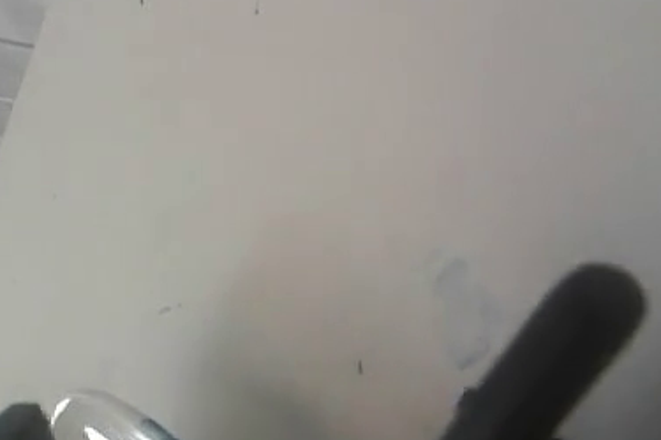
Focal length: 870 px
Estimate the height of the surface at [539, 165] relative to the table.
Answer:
It's 0.0 cm up.
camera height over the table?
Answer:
It's 10.5 cm up.
